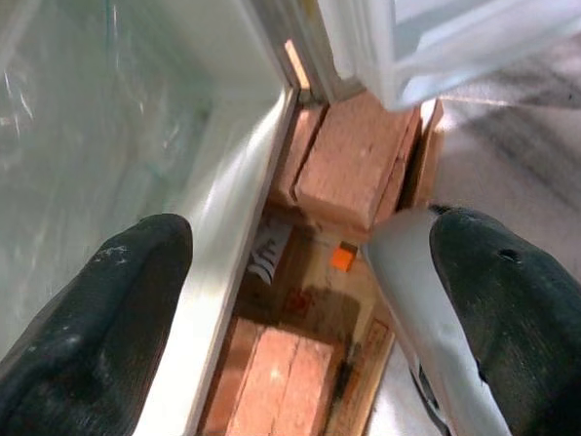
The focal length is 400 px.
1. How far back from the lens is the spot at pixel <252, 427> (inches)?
18.2
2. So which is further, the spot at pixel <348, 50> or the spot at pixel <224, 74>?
spot at pixel <224, 74>
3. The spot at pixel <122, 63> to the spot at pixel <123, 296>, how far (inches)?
13.4
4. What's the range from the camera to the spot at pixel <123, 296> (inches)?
2.5
